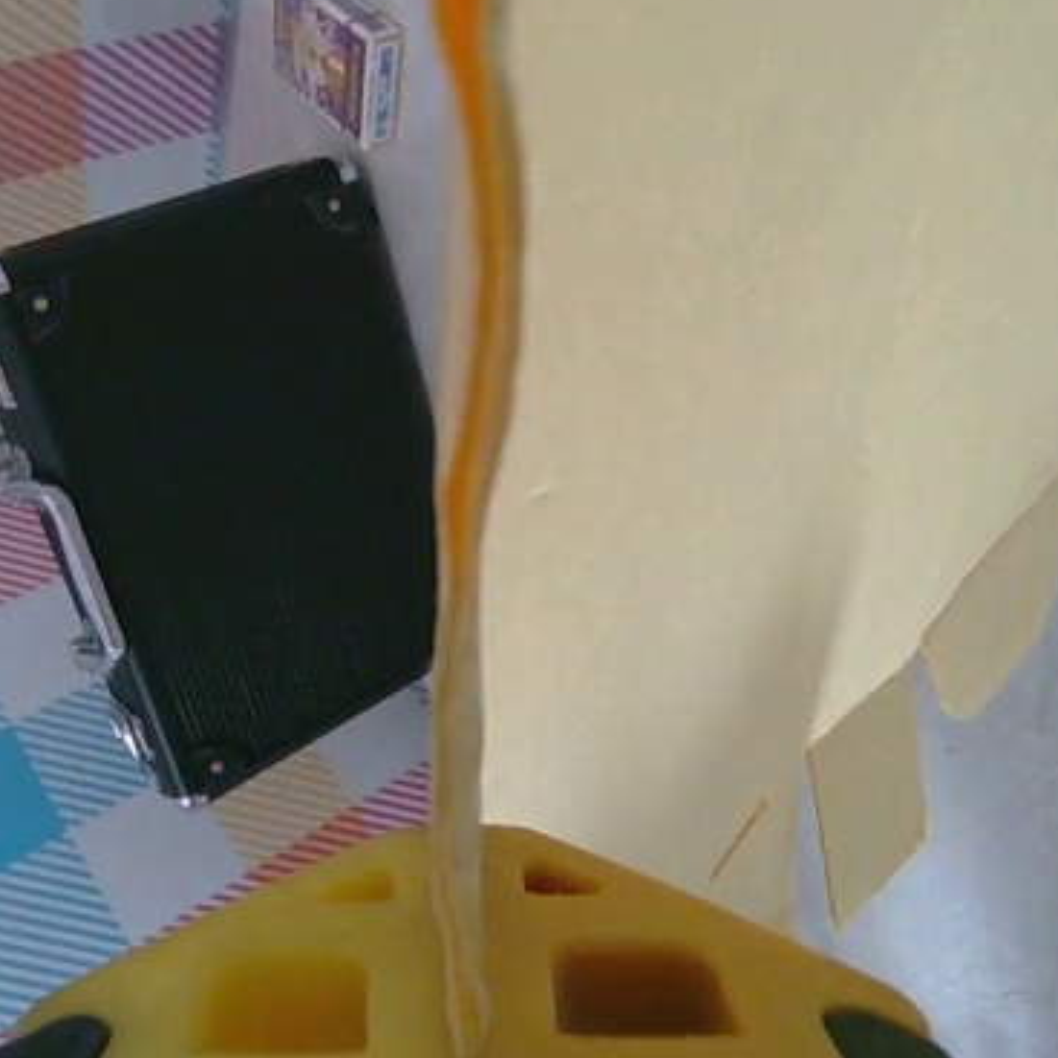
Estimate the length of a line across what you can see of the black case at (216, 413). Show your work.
Real size ≈ 29.2 cm
Endpoints: (149, 207), (321, 733)
Apparent size = √((321 - 149)² + (733 - 207)²) = 553 px
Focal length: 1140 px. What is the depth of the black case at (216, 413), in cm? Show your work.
Depth = focal length × real size / apparent size = 1140 × 29.2 / 553 = 60.2 cm
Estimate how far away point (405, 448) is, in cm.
63.4
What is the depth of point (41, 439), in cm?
51.7
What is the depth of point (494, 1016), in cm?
6.2
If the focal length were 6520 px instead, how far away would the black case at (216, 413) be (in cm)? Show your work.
Depth = focal length × real size / apparent size = 6520 × 29.2 / 553 = 344.3 cm
